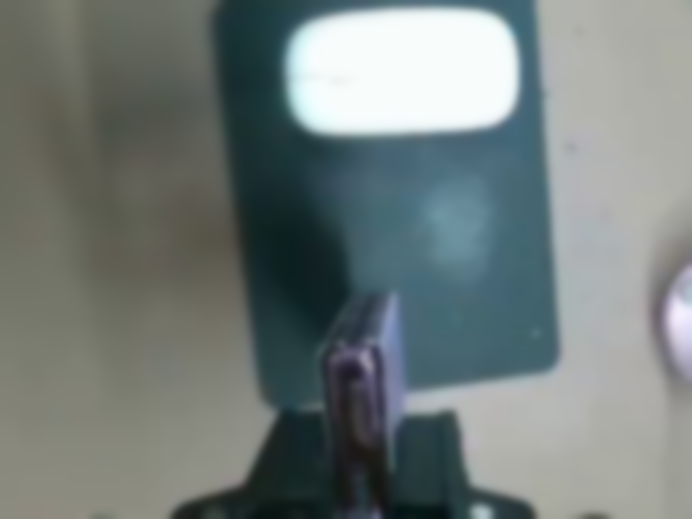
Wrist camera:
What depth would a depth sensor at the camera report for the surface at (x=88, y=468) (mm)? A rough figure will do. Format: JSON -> {"answer_mm": 334}
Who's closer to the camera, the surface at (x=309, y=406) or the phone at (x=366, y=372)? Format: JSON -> {"answer": "phone at (x=366, y=372)"}
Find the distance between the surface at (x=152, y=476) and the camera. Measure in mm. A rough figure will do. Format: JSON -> {"answer_mm": 336}
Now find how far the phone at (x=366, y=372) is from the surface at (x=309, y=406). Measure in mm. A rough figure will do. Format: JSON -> {"answer_mm": 220}
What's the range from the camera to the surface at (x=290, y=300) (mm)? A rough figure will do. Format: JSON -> {"answer_mm": 325}
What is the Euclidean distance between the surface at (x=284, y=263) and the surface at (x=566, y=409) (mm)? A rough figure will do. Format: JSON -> {"answer_mm": 177}
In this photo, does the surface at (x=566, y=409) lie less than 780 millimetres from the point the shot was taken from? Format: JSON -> {"answer": true}
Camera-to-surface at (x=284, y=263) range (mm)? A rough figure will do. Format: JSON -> {"answer_mm": 323}
